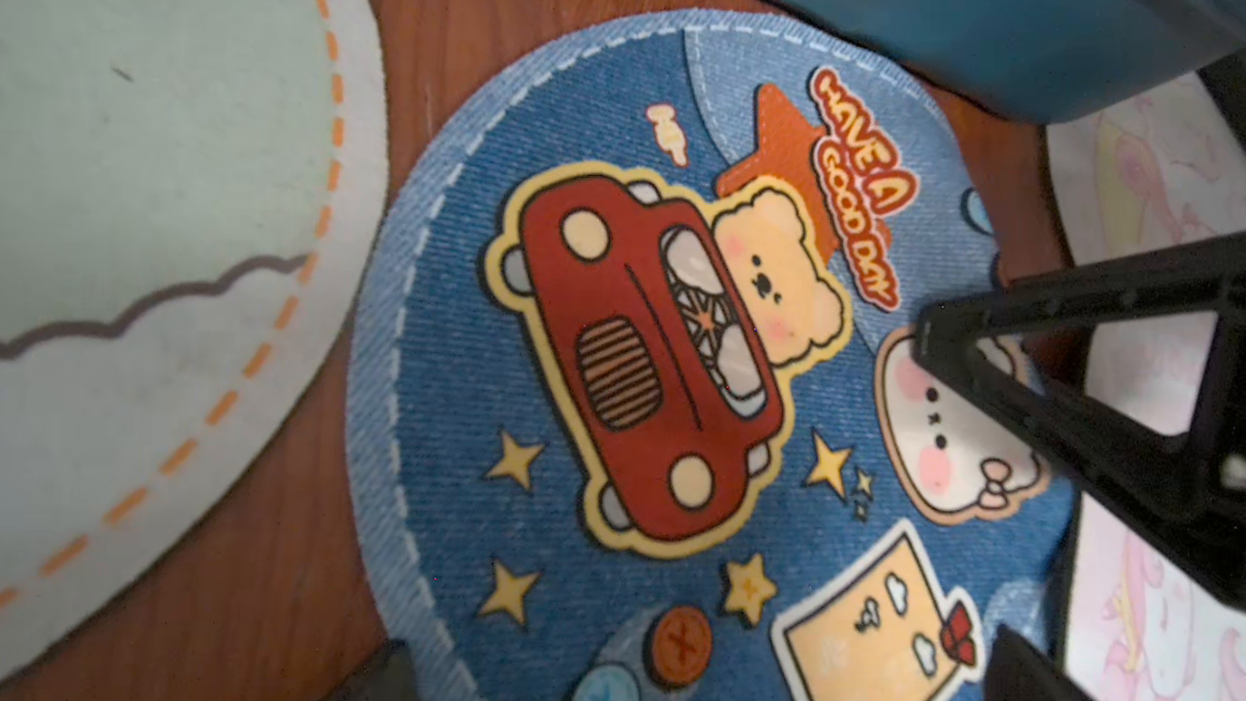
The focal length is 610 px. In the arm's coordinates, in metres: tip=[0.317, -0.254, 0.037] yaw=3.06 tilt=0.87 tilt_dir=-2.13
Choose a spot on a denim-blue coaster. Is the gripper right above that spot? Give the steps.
Denim-blue coaster: at (709, 545)
Going straight down, the gripper lands at: (648, 627)
Error right in the image ≈ 0.013 m
Error up in the image ≈ 0.013 m
Image right, in the arm's axes = (cos(yaw), sin(yaw)) = (cos(3.06), sin(3.06)) = (-0.997, 0.082)
Image up, in the arm's axes = (-sin(yaw), cos(yaw)) = (-0.082, -0.997)
Move = error right × image right + error up × image up = 0.013 × (-0.997, 0.082) + 0.013 × (-0.082, -0.997) = (-0.014, -0.012) m
Target = tip + move = (0.317, -0.254) + (-0.014, -0.012) = (0.303, -0.266) m
Distance to move = √((-0.014)² + (-0.012)²) = 0.018 m
Lined up (within 0.02 m)? 0.018 < 0.02, so yes
